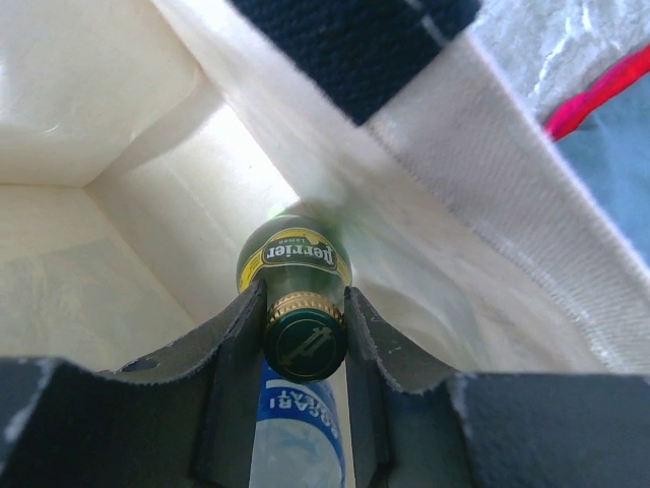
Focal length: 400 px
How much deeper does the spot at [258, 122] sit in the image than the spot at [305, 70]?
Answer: Around 18.4 cm.
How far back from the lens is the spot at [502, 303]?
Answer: Around 11.6 cm.
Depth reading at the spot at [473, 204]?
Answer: Around 6.7 cm.
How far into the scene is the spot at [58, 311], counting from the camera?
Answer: Around 18.8 cm.
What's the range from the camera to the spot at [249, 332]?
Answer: Around 10.0 cm.
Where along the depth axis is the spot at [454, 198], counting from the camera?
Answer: Around 7.0 cm.
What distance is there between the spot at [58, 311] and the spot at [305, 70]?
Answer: Around 18.5 cm.
